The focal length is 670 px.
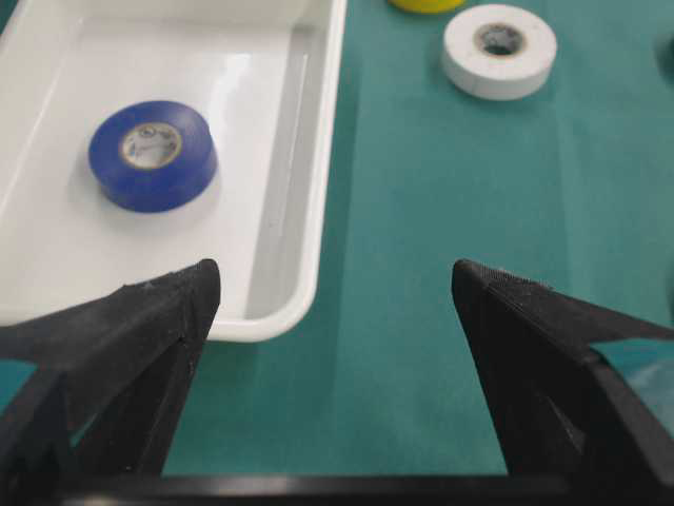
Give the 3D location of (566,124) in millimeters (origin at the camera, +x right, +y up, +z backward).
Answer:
(158, 81, -441)

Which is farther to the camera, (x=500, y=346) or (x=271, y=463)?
(x=271, y=463)

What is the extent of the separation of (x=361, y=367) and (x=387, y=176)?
129 millimetres

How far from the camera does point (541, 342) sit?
107 millimetres

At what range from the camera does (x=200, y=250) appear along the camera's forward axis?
1.287ft

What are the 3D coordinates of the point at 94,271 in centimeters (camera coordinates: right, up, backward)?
(-13.4, -1.3, -38.7)

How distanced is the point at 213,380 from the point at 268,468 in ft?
0.180

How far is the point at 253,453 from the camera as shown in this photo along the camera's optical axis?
329mm

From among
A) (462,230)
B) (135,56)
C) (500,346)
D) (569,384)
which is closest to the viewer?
(569,384)

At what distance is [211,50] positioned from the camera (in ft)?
1.589

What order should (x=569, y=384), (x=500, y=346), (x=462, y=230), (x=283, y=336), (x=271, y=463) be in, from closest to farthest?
1. (x=569, y=384)
2. (x=500, y=346)
3. (x=271, y=463)
4. (x=283, y=336)
5. (x=462, y=230)

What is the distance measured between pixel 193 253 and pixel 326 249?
0.078 meters

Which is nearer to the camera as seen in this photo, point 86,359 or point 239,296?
point 86,359

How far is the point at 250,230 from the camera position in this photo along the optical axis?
399 mm

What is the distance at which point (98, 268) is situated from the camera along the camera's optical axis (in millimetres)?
387

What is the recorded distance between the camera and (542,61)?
44.6 centimetres

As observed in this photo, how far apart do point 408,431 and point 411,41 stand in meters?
0.287

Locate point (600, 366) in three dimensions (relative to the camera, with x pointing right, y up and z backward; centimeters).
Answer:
(3.8, -1.6, -9.2)

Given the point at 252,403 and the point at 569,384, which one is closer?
the point at 569,384

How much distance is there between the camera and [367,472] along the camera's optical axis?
1.061ft

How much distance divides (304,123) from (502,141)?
129mm

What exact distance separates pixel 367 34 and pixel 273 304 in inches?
9.14

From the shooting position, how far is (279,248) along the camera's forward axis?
1.285ft
